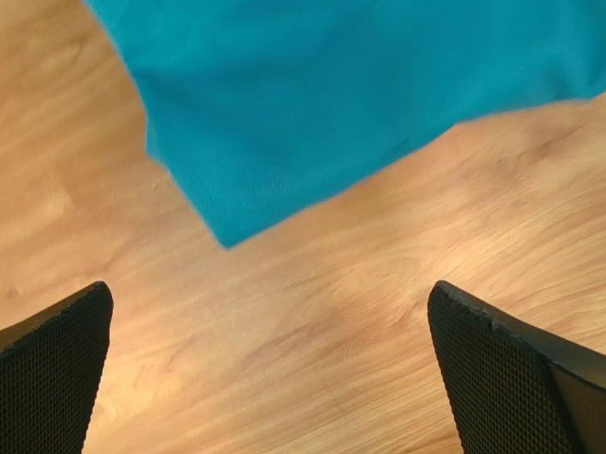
What's the depth to pixel column 353, row 49 in centimeters? Just the number. Answer: 23.9
What is the distance between the camera and pixel column 359, row 117 in centimeters? Just the number. Answer: 24.0
Estimate how far from the lens pixel column 261, row 348 is. Give it in centimeters. Just the number. Answer: 30.5
How far away does pixel column 192, row 225 sit from the point where this was shot in centimeters? Just the number. Answer: 29.3
Depth to pixel column 385, row 447, please. Give it in centimeters. Just the number. Answer: 31.0
Tell me the distance from the viewpoint to pixel column 548, row 5. Give it in centimeters. Just the number. Answer: 22.8
What's the camera depth reading for pixel column 318, row 382 in centimeters? Just the number. Answer: 30.6
